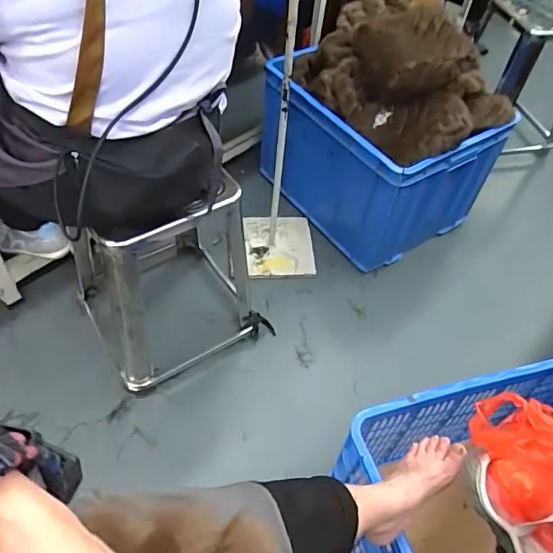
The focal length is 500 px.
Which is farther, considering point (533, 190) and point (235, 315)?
point (533, 190)

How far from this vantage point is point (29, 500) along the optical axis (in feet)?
0.621

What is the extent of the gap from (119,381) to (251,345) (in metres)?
0.340

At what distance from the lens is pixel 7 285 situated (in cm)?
129.7

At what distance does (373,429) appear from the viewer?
941 millimetres

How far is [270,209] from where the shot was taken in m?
1.626

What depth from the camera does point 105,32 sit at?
23.21 inches

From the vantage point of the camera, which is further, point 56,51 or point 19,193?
point 19,193

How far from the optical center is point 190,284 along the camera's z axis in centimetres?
146.4

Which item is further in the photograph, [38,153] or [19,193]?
[19,193]

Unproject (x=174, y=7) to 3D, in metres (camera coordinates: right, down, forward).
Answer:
(-0.128, -0.338, 0.623)

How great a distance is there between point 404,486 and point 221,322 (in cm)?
76.2

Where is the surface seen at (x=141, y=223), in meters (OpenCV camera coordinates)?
(-0.237, -0.093, 0.870)

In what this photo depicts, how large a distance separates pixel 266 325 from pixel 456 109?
72.1 centimetres

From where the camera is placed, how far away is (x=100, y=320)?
1.310m

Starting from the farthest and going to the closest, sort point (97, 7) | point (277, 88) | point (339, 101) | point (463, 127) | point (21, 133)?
1. point (277, 88)
2. point (339, 101)
3. point (463, 127)
4. point (21, 133)
5. point (97, 7)

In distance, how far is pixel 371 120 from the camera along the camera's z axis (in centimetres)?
131.8

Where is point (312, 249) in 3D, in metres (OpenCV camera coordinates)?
(0.112, -0.084, 1.566)

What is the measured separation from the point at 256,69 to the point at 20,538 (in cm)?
217.6

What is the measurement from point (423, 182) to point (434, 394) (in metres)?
0.586

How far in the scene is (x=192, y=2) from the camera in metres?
0.641

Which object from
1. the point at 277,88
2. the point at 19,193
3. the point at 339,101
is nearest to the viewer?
the point at 19,193

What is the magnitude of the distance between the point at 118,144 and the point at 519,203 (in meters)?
1.604
